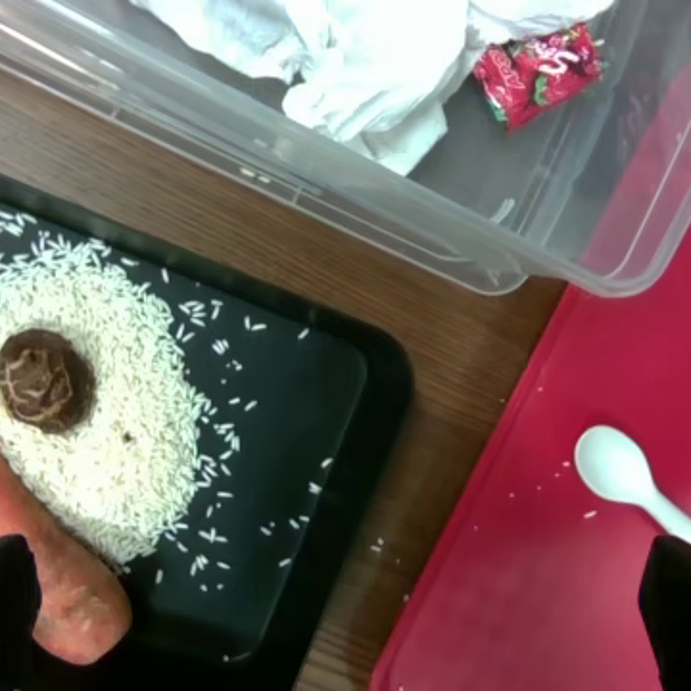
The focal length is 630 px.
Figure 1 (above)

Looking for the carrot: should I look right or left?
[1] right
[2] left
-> [2] left
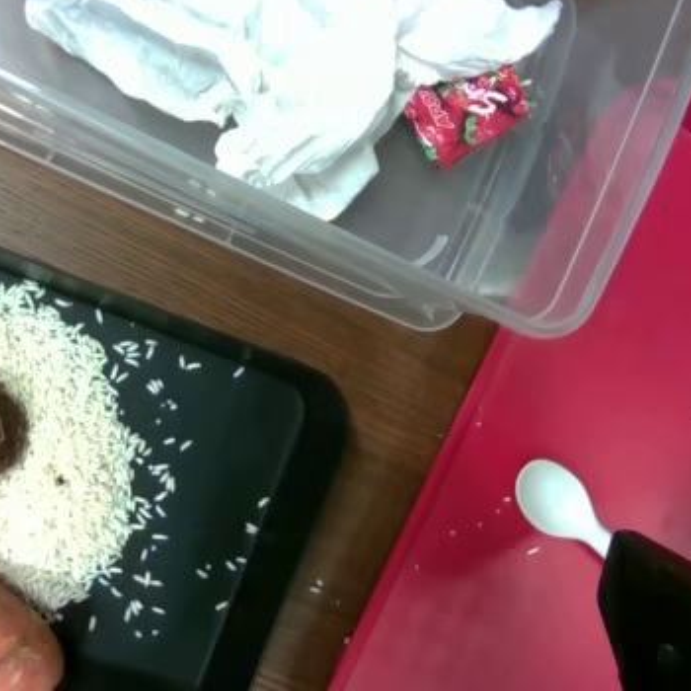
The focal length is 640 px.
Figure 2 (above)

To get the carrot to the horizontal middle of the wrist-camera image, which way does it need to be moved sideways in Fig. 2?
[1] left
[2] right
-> [2] right
